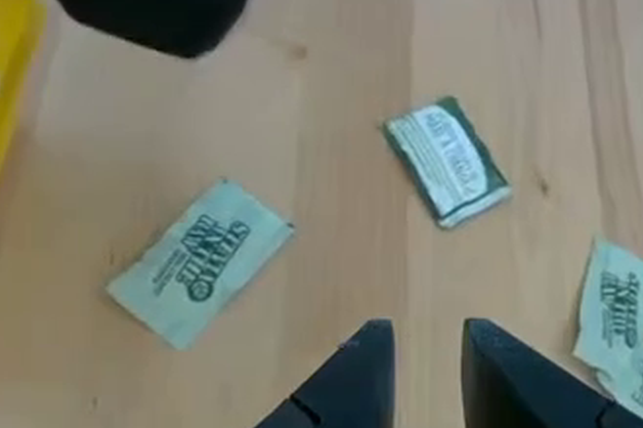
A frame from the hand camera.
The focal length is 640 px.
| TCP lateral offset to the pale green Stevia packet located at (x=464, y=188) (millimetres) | right: 37 |
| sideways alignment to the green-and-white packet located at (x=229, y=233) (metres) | left: 0.05 |
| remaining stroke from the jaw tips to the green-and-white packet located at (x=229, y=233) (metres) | 0.12 |
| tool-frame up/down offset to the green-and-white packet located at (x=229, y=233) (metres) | down: 0.02 |
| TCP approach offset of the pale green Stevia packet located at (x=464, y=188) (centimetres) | 16 |
